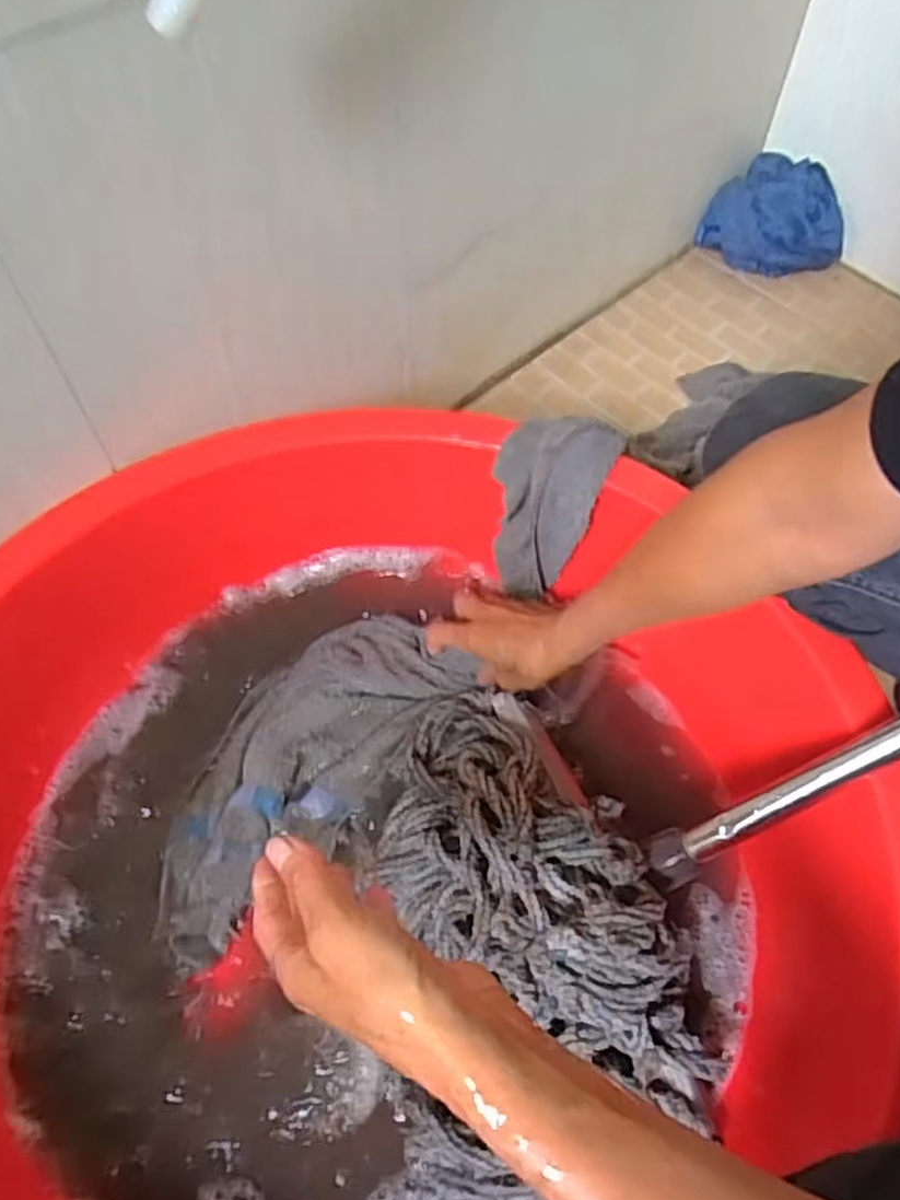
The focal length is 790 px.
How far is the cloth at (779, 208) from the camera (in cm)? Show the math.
Edge pixels: (696, 229), (845, 229)
Real size ≈ 18.9 cm
Apparent size = 845 - 696 = 149 px
Distance = focal length · real size / apparent size = 790 · 18.9 / 149 = 100.2 cm
